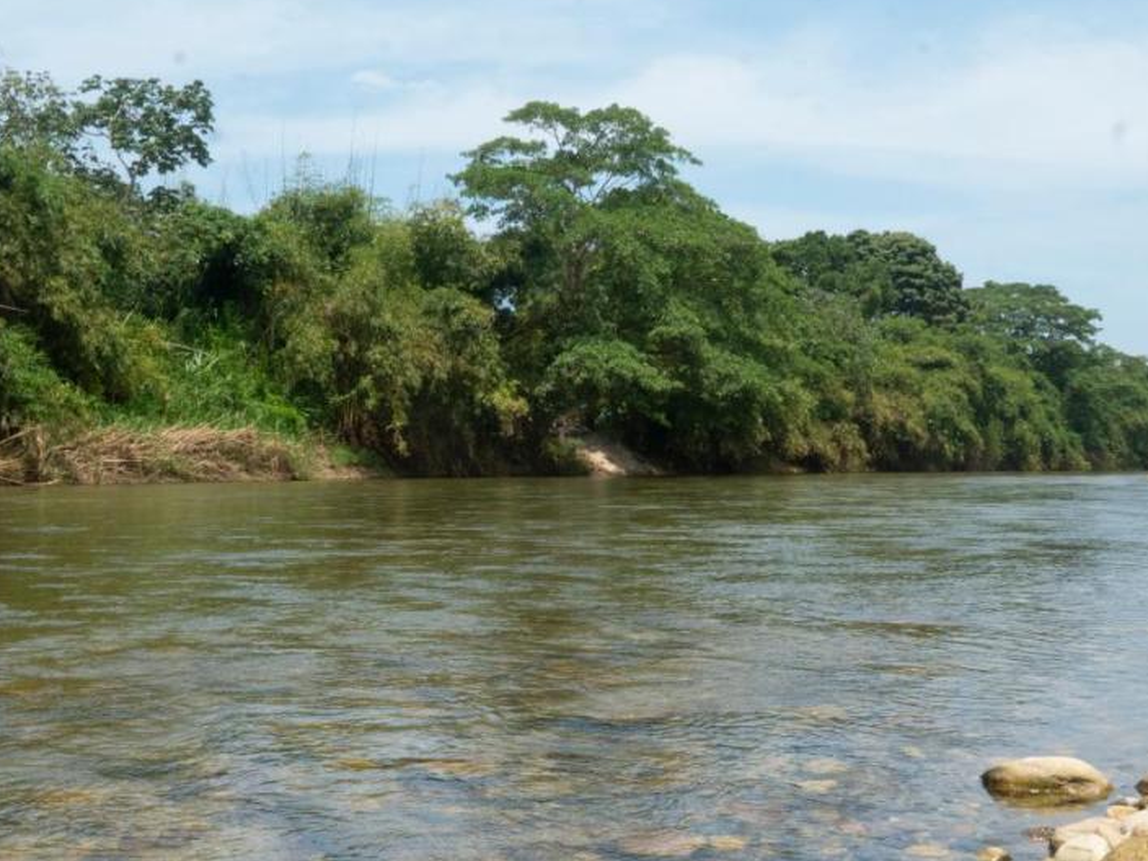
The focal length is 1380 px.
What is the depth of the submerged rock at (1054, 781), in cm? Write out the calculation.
Edges: (979, 781), (1110, 781)
Real size: about 33.7 cm
Size in the image = 1110 - 979 = 131 px
Depth = focal length * real size / size in the image = 1380 * 33.7 / 131 = 355.0 cm
